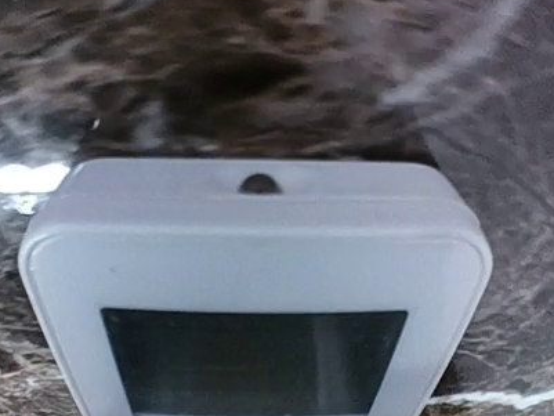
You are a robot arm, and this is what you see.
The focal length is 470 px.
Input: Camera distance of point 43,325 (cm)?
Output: 5.7
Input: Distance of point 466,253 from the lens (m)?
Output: 0.053
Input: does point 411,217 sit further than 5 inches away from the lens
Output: no
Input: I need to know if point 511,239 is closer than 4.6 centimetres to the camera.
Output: no
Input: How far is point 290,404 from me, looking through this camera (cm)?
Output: 6.7
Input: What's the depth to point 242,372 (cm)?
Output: 6.2
